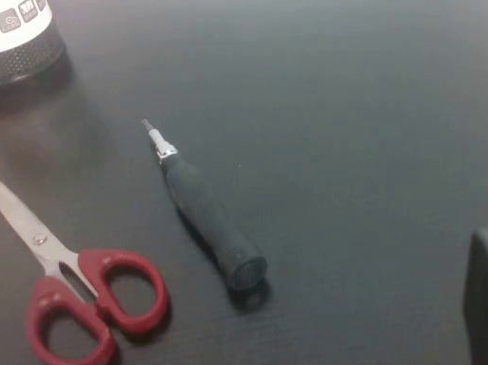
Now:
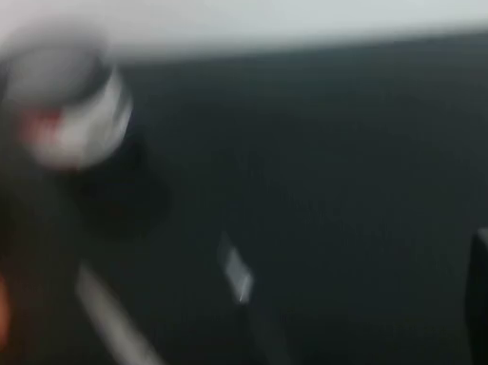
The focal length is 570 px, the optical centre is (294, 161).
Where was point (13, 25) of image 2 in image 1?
out of view
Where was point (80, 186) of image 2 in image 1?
out of view
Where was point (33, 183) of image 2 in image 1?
out of view
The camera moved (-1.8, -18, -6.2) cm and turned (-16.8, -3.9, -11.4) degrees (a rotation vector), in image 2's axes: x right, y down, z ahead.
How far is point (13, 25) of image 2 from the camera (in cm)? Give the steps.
Match in image 1: out of view, so can't triangulate
Estimated depth: about 54.4 cm
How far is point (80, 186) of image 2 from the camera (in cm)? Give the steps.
Match in image 1: out of view, so can't triangulate
Estimated depth: about 44.0 cm
